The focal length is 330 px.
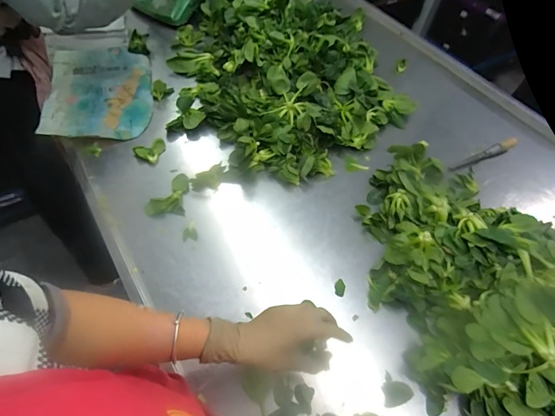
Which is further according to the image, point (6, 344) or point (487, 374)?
point (487, 374)

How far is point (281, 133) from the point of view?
0.733 metres

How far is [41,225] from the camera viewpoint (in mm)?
1378

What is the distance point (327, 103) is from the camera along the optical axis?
2.555ft

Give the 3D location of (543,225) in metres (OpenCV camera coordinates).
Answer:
(0.482, 0.032, 0.601)

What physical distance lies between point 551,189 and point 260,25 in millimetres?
783

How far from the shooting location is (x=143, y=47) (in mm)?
955

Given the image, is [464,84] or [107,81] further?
[464,84]

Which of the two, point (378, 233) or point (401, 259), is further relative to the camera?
point (378, 233)

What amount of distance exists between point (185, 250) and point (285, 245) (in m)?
0.188

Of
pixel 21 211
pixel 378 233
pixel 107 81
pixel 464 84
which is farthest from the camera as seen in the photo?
pixel 21 211

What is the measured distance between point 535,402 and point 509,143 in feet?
1.933

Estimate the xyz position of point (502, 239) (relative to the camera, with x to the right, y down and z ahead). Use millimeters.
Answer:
(361, 51, 534)

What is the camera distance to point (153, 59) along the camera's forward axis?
0.952 meters

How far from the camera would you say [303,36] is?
0.805m

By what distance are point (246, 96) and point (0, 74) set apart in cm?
52.2

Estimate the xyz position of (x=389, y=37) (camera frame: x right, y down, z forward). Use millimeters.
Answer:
(355, -542, 1057)

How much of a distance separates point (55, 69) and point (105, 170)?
0.376 metres

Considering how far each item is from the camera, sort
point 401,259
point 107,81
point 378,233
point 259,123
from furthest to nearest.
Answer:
point 107,81 → point 259,123 → point 378,233 → point 401,259

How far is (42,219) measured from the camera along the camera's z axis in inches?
53.27

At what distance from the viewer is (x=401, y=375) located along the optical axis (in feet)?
1.762

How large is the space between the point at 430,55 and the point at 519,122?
33.3 centimetres

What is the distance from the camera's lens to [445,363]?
478mm
